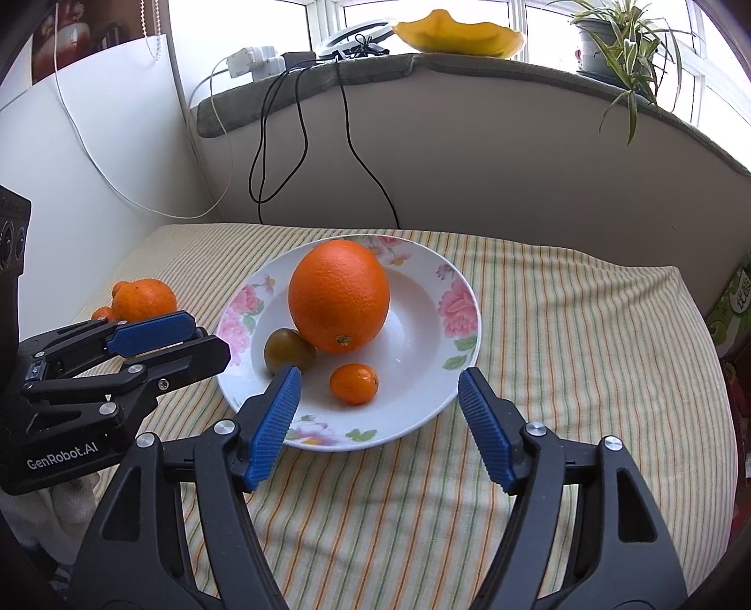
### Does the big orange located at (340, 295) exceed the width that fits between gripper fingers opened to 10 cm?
No.

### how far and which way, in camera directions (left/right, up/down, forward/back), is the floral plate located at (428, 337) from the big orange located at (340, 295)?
Right by 5.4 cm; down by 2.8 cm; forward by 3.0 cm.

